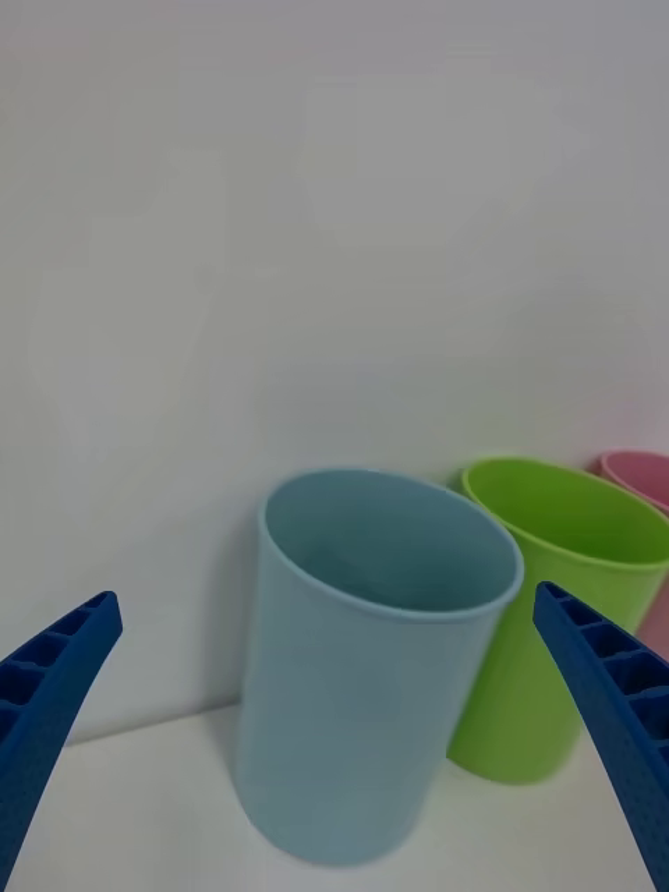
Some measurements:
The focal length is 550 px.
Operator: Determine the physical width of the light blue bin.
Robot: 14.5 centimetres.
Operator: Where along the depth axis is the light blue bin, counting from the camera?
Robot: 29.1 centimetres.
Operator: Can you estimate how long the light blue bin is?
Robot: 26.9 centimetres.
